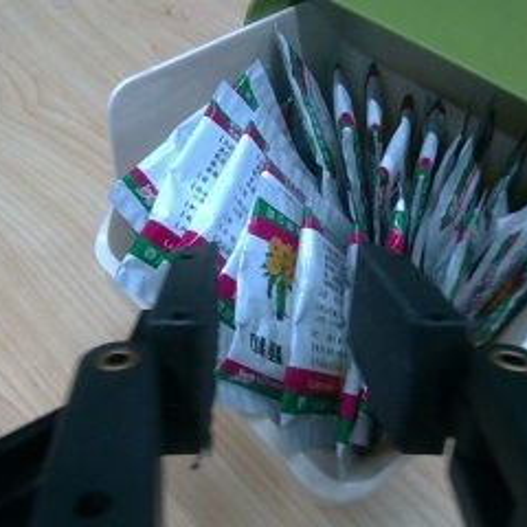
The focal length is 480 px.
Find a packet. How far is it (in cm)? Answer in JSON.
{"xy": [251, 369], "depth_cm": 14.7}
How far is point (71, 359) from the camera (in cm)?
21.1
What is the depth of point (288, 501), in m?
0.185
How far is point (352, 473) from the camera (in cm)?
13.7
